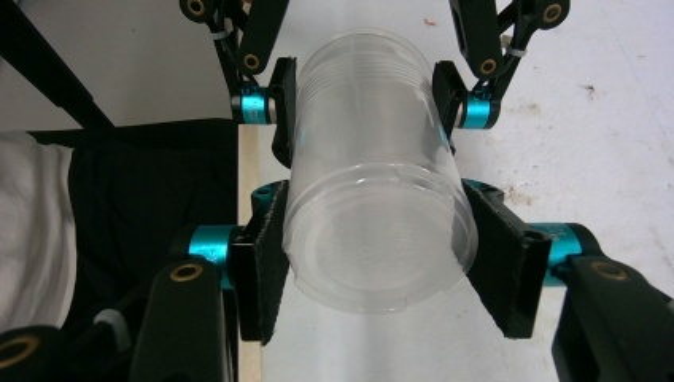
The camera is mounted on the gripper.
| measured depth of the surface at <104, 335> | 6.3 cm |
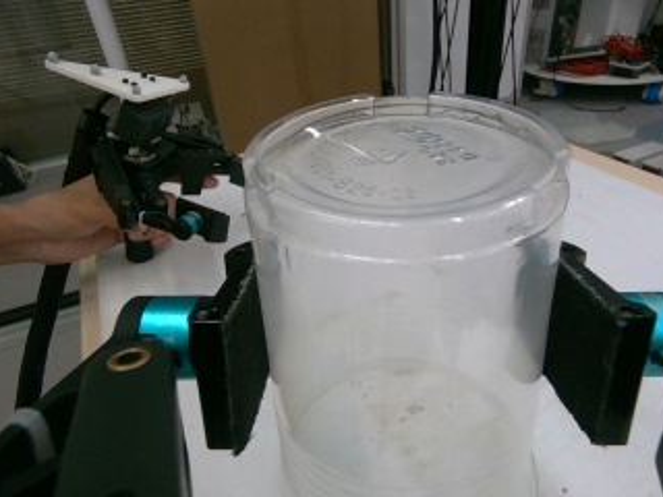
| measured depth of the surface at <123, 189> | 32.1 cm |
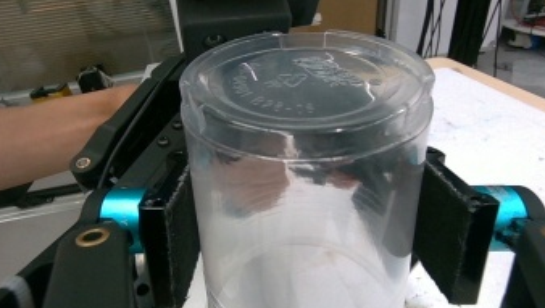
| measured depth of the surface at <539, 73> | 216.9 cm |
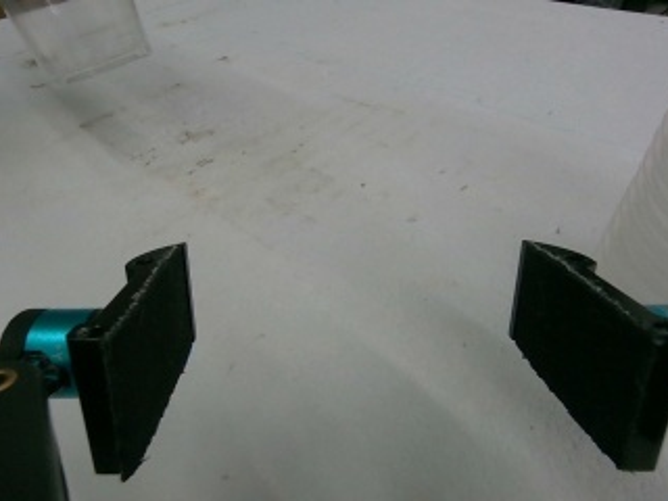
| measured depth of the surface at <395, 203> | 19.9 cm |
